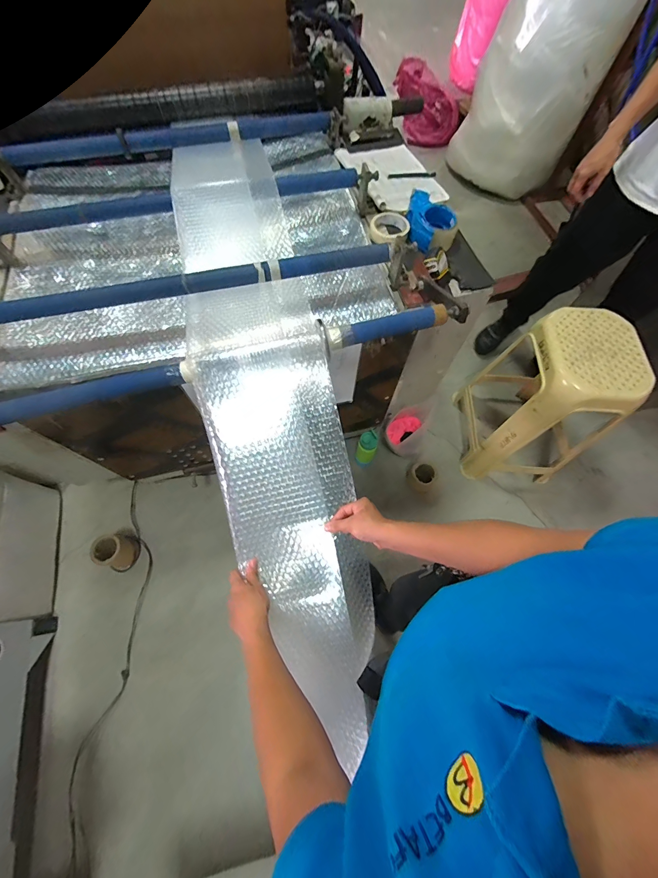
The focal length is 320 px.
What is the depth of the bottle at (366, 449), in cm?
128.8
